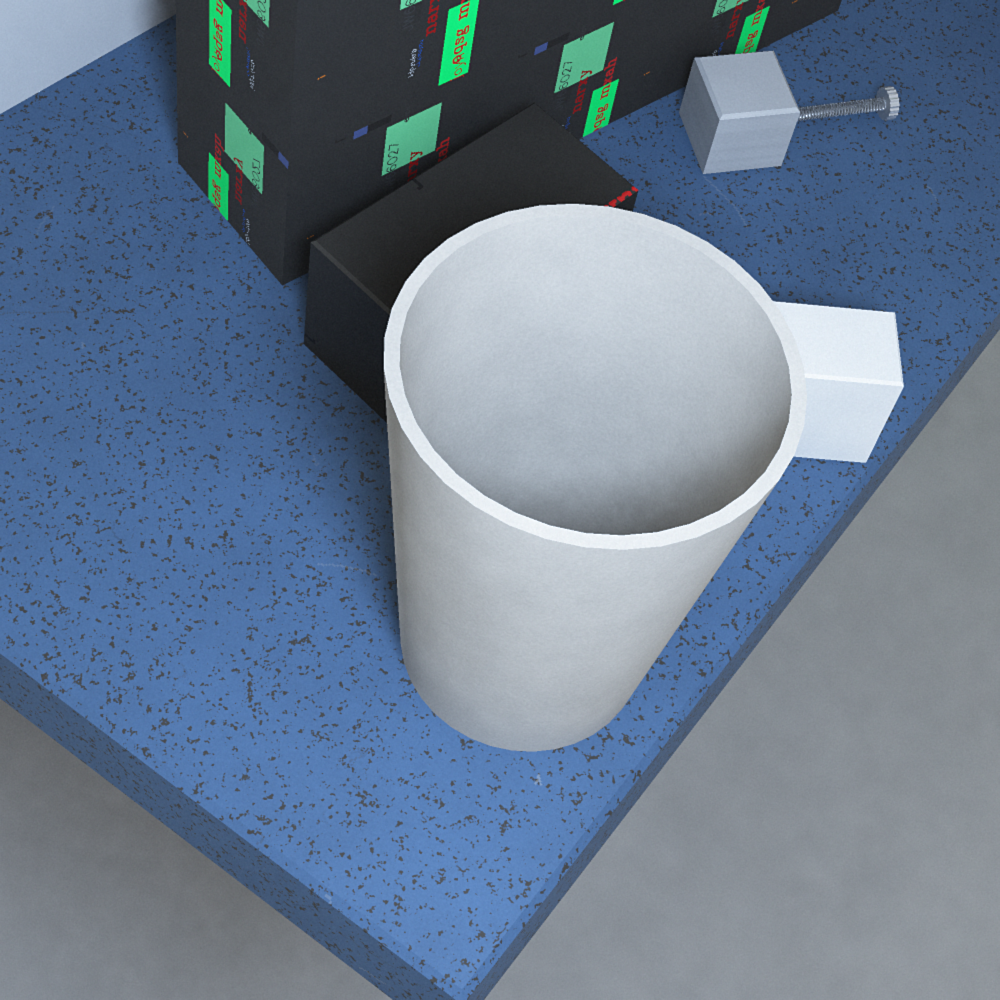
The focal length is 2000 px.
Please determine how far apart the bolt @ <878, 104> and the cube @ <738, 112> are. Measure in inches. Best guess: 2.2 inches.
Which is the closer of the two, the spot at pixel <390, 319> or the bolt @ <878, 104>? The closer one is the spot at pixel <390, 319>.
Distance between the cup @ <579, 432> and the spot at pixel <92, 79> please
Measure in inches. My estimate is 7.6 inches.
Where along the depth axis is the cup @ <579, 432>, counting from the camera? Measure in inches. It's 17.8 inches away.
